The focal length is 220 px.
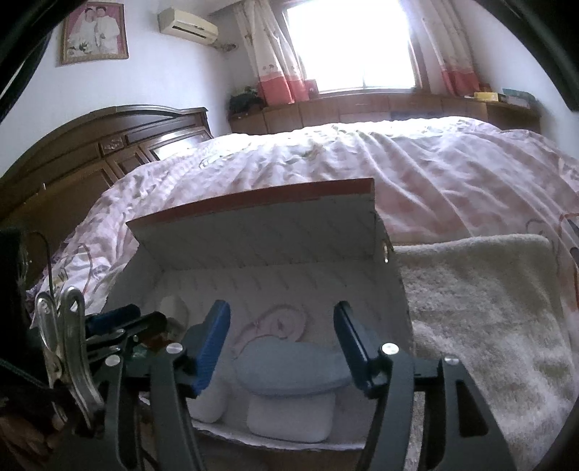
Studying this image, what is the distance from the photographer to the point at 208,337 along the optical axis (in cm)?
8.5

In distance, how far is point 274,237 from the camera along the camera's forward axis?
20.4 centimetres

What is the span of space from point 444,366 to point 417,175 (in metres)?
0.293

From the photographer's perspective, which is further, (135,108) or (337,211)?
(135,108)

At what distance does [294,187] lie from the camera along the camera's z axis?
16.2 cm

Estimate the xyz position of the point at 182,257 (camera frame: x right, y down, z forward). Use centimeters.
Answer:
(-11.9, 1.2, 25.4)

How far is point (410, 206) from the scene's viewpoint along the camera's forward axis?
0.242 metres

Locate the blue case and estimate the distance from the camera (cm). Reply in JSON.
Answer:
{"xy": [289, 366], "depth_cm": 12.2}

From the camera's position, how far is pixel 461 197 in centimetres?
21.1

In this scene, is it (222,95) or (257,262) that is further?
(222,95)

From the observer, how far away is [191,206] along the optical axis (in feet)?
0.640

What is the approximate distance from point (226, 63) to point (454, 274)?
3.091 m

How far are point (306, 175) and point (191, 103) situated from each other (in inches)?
71.92

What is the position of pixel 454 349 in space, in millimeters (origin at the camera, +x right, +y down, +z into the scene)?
(131, 76, 114)

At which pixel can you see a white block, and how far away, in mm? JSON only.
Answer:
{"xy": [289, 420], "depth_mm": 104}

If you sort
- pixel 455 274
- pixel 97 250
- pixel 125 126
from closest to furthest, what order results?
pixel 455 274, pixel 97 250, pixel 125 126

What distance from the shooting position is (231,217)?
0.196m

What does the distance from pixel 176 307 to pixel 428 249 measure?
0.842ft

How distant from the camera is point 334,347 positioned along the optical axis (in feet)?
0.493
